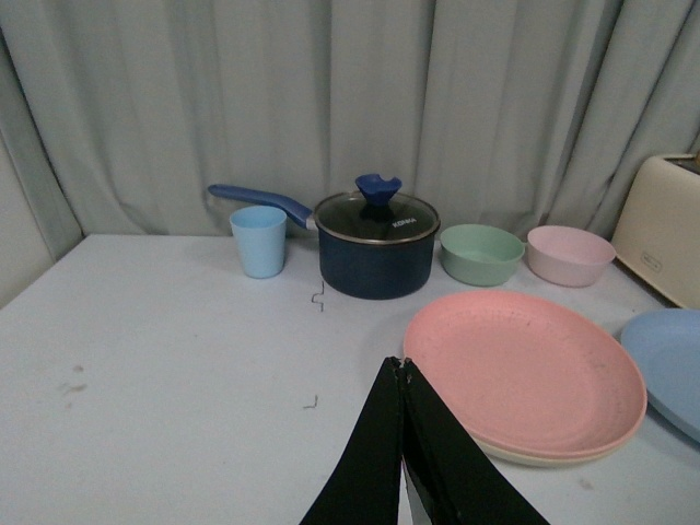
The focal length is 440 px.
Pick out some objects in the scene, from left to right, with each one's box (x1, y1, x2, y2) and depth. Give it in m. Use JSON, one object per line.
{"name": "gray curtain", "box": [0, 0, 700, 235], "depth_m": 0.601}
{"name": "dark blue saucepan", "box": [208, 174, 440, 300], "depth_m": 0.575}
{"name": "light blue cup", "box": [230, 206, 287, 279], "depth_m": 0.562}
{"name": "pink plate", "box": [404, 290, 646, 466], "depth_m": 0.441}
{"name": "green bowl", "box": [440, 224, 525, 287], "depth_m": 0.670}
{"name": "pink bowl", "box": [527, 225, 616, 287], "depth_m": 0.675}
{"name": "cream toaster", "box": [611, 154, 700, 308], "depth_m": 0.589}
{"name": "blue plate", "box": [621, 308, 700, 442], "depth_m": 0.499}

